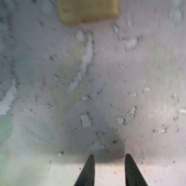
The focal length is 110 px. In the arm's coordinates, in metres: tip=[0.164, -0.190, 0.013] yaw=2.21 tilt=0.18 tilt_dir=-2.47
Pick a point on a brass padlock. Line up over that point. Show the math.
Brass padlock: pixel (88, 2)
Where the gripper would land: (107, 152)
Error right in the image: about -0.010 m
Error up in the image: about 0.102 m
Image right, in the arm's axes = (cos(yaw), sin(yaw)) = (cos(2.21), sin(2.21)) = (-0.597, 0.803)
Image up, in the arm's axes = (-sin(yaw), cos(yaw)) = (-0.803, -0.597)
Move = error right * image right + error up * image up = -0.010 * (-0.597, 0.803) + 0.102 * (-0.803, -0.597) = (-0.076, -0.069) m
Target = tip + move = (0.164, -0.190) + (-0.076, -0.069) = (0.088, -0.259) m
Distance to move = sqrt((-0.076)^2 + (-0.069)^2) = 0.103 m
Lined up before moving (within 0.02 m)? 0.103 >= 0.02, so no
